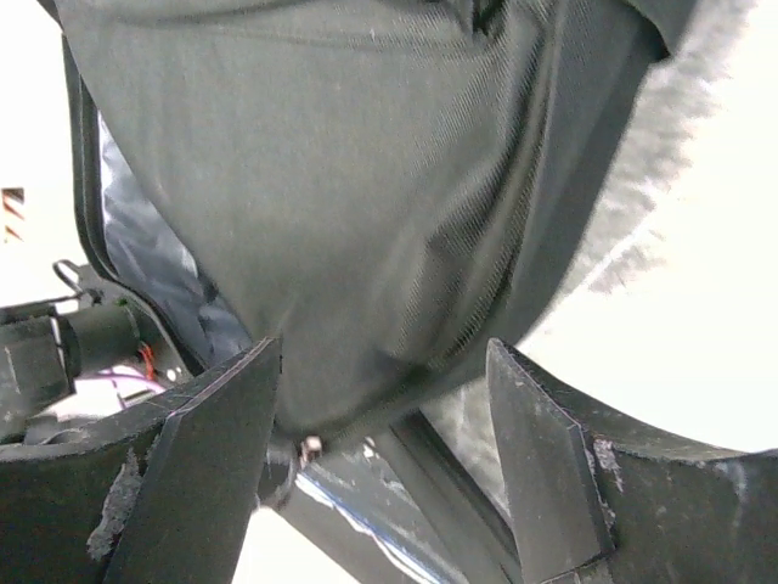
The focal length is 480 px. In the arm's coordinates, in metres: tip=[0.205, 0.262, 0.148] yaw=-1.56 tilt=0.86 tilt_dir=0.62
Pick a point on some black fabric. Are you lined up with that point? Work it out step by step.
Black fabric: pixel (362, 164)
Where the gripper would land if lowered straight down: (434, 325)
Offset right in the picture ≈ -0.031 m
Offset up in the picture ≈ 0.057 m
Picture right, in the arm's axes = (cos(yaw), sin(yaw)) = (cos(-1.56), sin(-1.56)) = (0.011, -1.000)
Picture up, in the arm's axes = (-sin(yaw), cos(yaw)) = (1.000, 0.011)
Move = offset right · picture right + offset up · picture up = -0.031 · (0.011, -1.000) + 0.057 · (1.000, 0.011) = (0.057, 0.032) m
Target = tip + move = (0.205, 0.262) + (0.057, 0.032) = (0.262, 0.294) m
Distance to move = √(0.057² + 0.032²) = 0.065 m
Lined up (within 0.02 m)? 0.065 ≥ 0.02, so no
